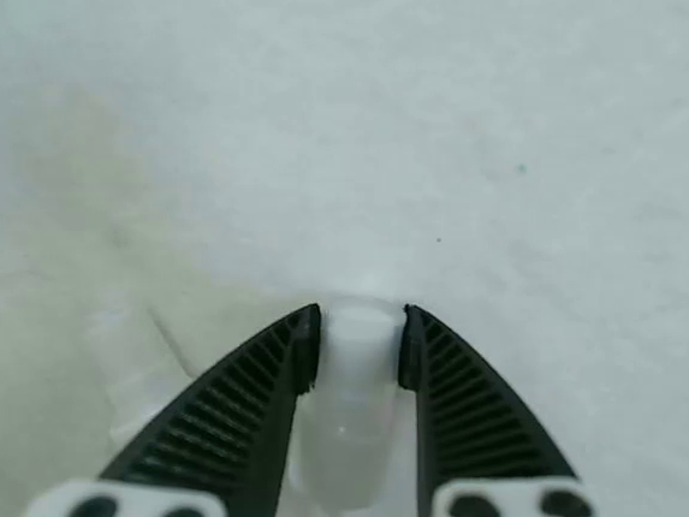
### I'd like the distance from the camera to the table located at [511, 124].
105 mm.

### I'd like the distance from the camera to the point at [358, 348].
120 mm.

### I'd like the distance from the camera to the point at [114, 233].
121 mm.

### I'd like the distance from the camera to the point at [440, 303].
117 mm.

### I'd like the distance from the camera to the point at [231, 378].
105 mm.

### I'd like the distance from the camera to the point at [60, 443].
139 mm.

